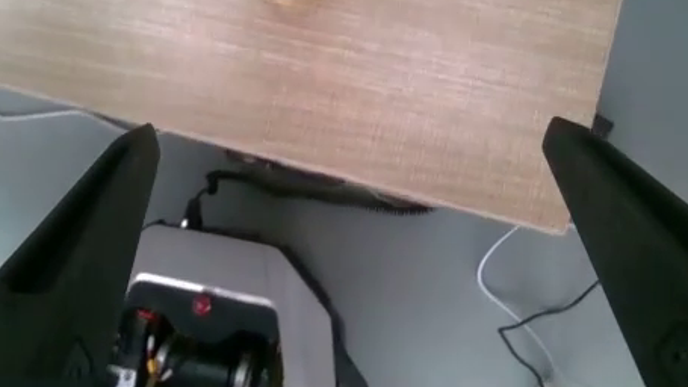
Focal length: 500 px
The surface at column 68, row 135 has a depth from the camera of 1.046 m.
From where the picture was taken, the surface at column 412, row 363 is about 0.956 m away.
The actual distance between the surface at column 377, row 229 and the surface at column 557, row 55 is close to 0.717 m.
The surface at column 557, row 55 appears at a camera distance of 0.284 m.
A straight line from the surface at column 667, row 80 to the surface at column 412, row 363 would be 0.713 m long.
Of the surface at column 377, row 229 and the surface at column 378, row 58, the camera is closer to the surface at column 378, row 58.
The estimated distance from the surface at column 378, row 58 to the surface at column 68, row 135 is 0.984 m.
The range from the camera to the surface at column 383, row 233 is 0.981 m.
